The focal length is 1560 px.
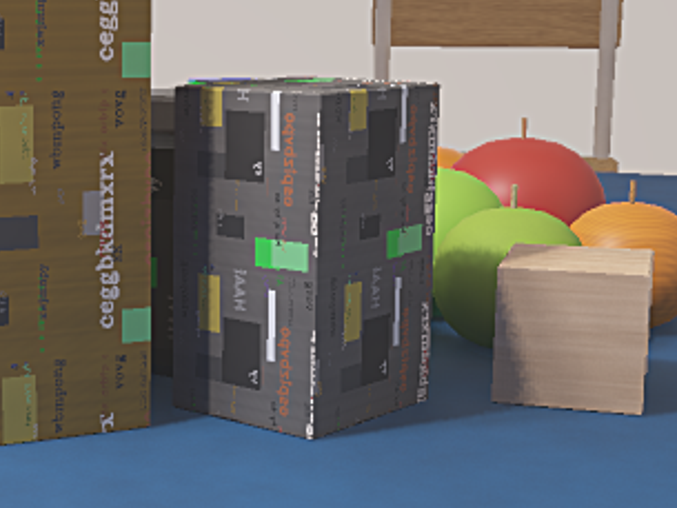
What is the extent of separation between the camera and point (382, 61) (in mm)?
2818

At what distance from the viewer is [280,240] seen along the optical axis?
53.9cm

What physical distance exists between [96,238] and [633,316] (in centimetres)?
19.7

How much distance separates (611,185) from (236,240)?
29.63 inches

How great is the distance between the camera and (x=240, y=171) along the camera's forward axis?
545 millimetres

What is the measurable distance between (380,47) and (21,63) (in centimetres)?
233.8

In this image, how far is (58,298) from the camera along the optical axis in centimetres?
52.3

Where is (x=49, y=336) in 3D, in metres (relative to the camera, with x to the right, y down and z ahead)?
(-0.098, 0.028, 0.524)

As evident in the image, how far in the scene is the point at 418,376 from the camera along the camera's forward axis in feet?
1.95

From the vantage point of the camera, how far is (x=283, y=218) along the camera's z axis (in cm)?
53.7

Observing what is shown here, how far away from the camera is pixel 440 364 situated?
0.66 metres

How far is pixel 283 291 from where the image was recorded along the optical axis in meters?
0.54

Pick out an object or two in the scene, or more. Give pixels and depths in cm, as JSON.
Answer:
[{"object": "box", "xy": [21, 131], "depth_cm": 50.7}]

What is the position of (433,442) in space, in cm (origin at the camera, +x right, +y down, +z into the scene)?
(3.2, 6.5, 54.7)
